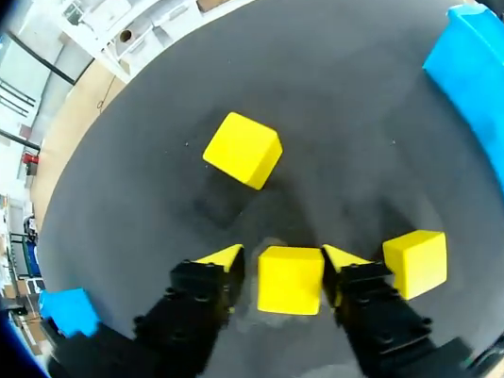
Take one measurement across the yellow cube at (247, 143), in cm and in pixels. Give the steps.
Real size ~ 3.0 cm
Opposite edges: (230, 174), (259, 124)
Size in the image = sqrt((259 - 230)**2 + (174 - 124)**2) = 58 px
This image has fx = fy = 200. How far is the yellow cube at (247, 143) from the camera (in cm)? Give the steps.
Distance = focal length * real size / size in the image = 200 * 3.0 / 58 = 10.3 cm
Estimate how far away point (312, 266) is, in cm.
8.3
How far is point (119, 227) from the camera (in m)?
0.128
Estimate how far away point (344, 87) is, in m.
0.132
